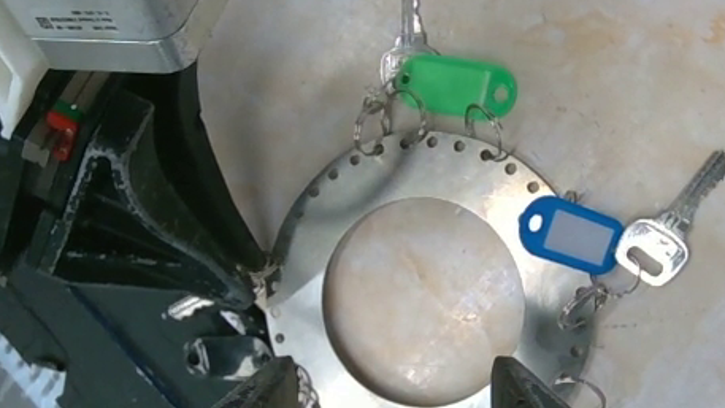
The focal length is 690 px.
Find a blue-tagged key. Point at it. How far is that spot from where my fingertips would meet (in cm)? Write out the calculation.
Where the fingertips would meet: at (394, 371), depth ~ 14.9 cm
Blue-tagged key: at (568, 232), depth ~ 25.3 cm
Ahead = object depth - fingertip depth = 25.3 - 14.9 = 10.4 cm
Right of the fingertips ~ 6.1 cm
Down from the fingertips ~ -3.7 cm
Straight-line distance = sqrt(ahead**2 + right**2 + down**2) = sqrt(10.4**2 + 6.1**2 + (-3.7)**2) = 12.6 cm
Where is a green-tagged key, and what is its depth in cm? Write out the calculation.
Pixel: (452, 81)
Edges: (397, 78), (516, 95)
Apparent size = sqrt((516 - 397)**2 + (95 - 78)**2) = 120 px
True size ~ 4.9 cm
Distance from the camera = focal length * true size / apparent size = 690 * 4.9 / 120 = 28.2 cm
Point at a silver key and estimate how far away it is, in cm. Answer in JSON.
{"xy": [652, 243], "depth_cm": 25.4}
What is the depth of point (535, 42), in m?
0.263
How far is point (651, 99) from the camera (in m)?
0.251
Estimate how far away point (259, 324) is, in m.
0.316
